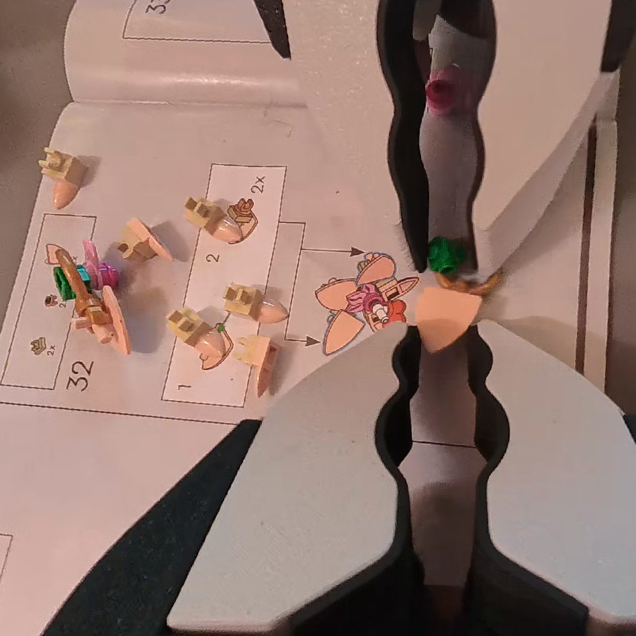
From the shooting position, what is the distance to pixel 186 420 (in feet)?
0.530

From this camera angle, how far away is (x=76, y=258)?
7.49 inches

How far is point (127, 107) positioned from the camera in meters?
0.204

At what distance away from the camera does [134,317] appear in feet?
0.583

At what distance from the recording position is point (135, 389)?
0.170 meters

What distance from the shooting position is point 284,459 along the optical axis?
89 mm

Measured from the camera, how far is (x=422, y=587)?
0.127 meters

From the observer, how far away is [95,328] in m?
0.169
